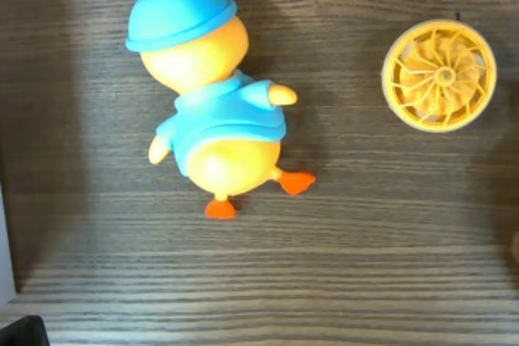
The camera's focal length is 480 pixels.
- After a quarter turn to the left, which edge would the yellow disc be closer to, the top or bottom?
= top
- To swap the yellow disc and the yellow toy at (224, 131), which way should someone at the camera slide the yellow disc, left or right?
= left
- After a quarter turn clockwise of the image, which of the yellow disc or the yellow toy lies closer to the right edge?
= the yellow disc
